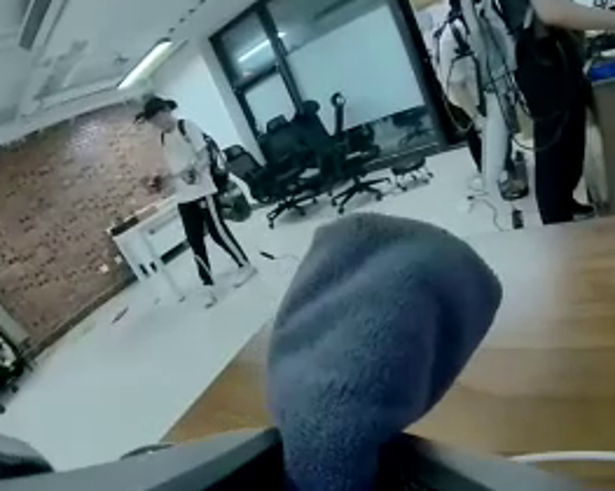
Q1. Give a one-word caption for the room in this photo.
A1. Office

Q2. Roughly how much farther back than the cloth near (365, 330) is the surface at (101, 335)? Use a full sentence.
A2. The extra depth of the surface at (101, 335) over the cloth near (365, 330) is 10 feet.

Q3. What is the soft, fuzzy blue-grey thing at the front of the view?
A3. It is a piece of cloth, which looks like a towel.

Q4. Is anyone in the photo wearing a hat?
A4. Yes, the person standing on the left is wearing a dark hat.

